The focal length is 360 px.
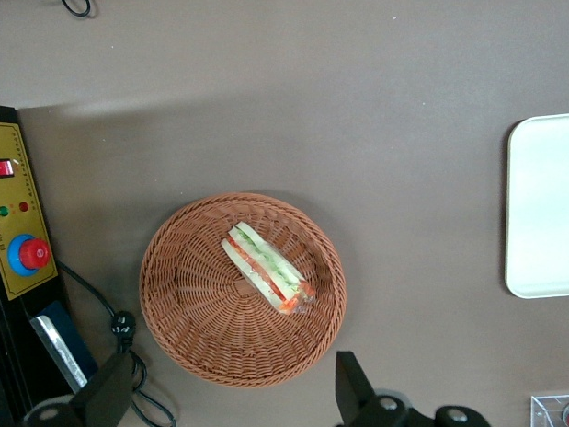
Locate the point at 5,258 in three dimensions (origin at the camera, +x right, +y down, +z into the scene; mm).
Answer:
(-353, 56, 447)

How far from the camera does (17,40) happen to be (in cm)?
50.4

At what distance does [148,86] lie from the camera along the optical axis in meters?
0.51

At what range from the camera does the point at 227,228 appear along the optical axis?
1.728 ft

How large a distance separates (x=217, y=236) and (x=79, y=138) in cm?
25.0

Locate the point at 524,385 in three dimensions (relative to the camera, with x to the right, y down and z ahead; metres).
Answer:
(0.386, 0.276, 0.568)

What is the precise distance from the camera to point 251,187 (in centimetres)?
52.8

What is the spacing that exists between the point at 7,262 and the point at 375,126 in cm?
52.0

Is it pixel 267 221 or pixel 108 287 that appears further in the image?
pixel 108 287

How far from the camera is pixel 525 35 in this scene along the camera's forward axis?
1.571ft

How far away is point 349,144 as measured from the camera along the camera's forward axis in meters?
0.51

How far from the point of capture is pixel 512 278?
0.54 meters

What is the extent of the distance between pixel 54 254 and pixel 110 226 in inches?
4.09

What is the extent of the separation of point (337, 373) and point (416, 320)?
47.4 cm

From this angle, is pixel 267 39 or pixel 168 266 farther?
pixel 168 266

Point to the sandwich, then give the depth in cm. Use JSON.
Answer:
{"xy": [266, 268], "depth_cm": 45.1}

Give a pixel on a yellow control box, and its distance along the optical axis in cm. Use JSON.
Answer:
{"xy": [16, 213], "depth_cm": 47.7}

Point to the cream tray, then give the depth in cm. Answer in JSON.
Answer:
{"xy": [544, 207], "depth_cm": 51.5}

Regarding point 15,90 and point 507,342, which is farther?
point 507,342

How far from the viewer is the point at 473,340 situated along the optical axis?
0.56 meters

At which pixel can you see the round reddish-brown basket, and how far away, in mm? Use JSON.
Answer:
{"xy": [200, 305], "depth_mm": 553}
